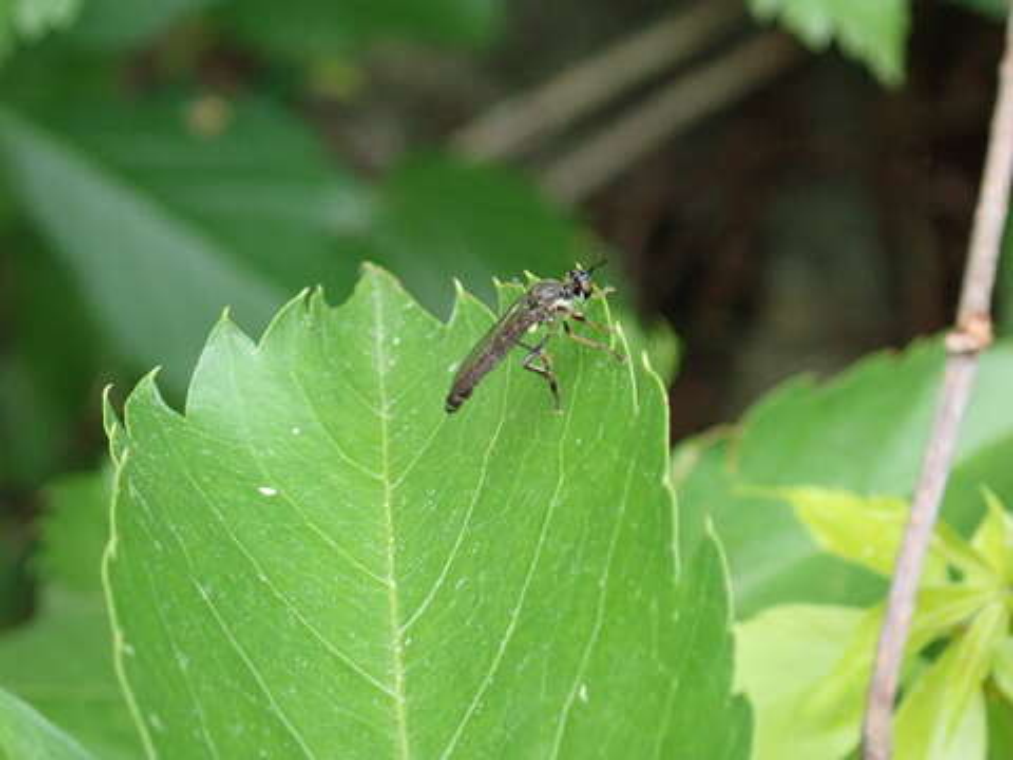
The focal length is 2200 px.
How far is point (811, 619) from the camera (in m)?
0.135
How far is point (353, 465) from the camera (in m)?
0.125
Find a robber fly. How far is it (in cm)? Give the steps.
Location: (526, 321)
Endpoints: (446, 406), (604, 262)
Apparent span = √((604 - 446)² + (406 - 262)²) = 214 px
Actual span ≈ 1.3 cm
Depth = focal length × actual span / apparent span = 2200 × 1.3 / 214 = 13.4 cm
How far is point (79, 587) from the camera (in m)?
0.197
